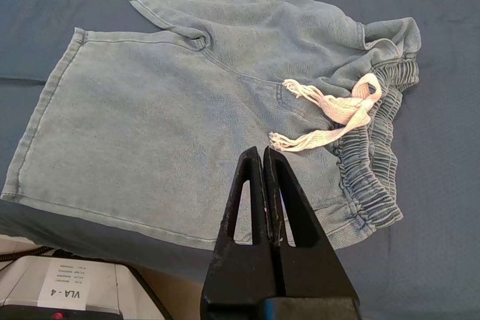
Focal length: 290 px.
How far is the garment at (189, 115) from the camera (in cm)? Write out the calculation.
Real span ≈ 43.9 cm
Edges: (39, 98), (391, 140)
Span in pixels = √((391 − 39)² + (140 − 98)²) = 354 px
Depth = focal length × real span / span in pixels = 290 × 43.9 / 354 = 36.0 cm
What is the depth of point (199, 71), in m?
0.37
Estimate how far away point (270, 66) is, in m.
0.38
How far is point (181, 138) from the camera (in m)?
0.34
